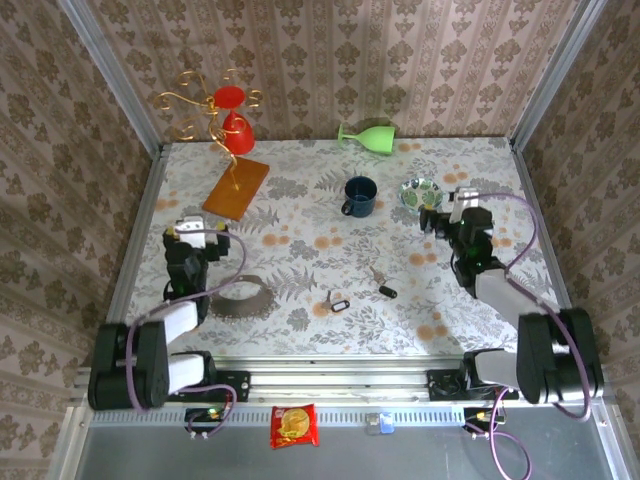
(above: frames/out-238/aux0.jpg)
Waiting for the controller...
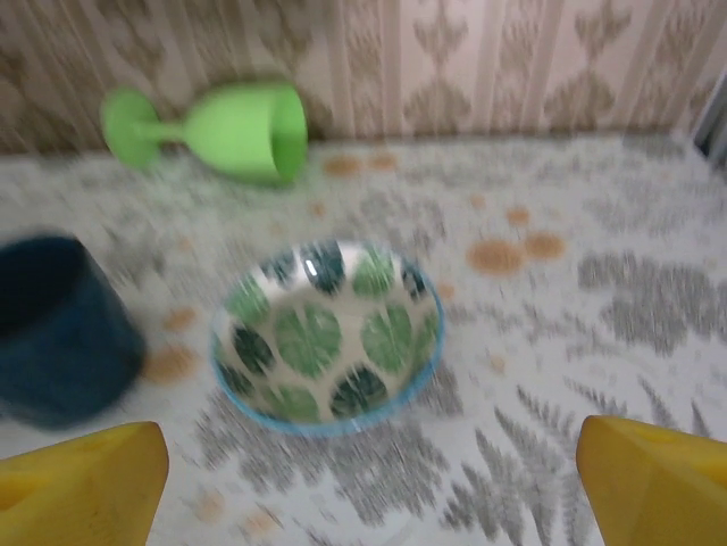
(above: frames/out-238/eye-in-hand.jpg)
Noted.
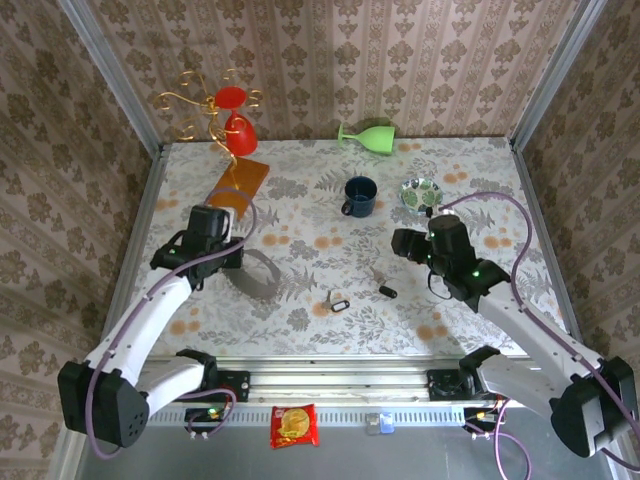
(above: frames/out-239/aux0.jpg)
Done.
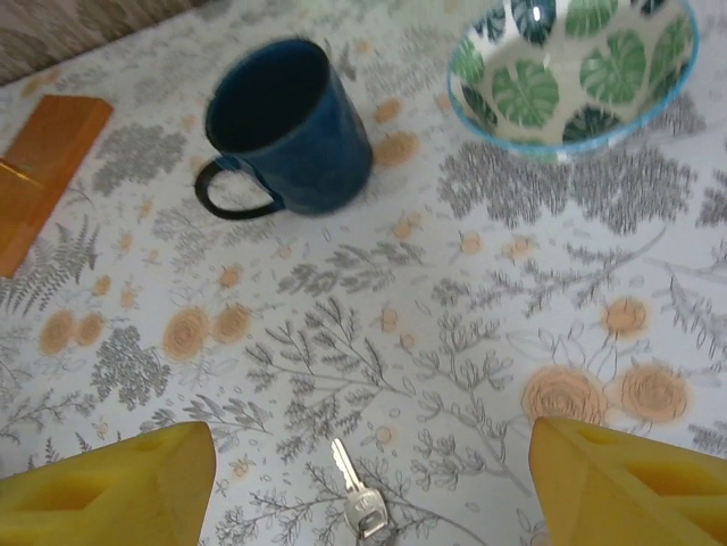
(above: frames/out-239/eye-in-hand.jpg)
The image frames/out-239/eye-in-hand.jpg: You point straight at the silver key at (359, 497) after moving 0.00 m left and 0.14 m down.
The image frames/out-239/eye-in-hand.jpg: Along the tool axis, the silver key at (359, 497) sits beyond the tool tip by 0.10 m.
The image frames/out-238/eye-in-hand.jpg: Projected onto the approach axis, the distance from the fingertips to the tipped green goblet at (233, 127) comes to 0.33 m.
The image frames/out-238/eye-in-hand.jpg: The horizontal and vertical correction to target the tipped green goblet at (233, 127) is 0.11 m left and 0.02 m up.
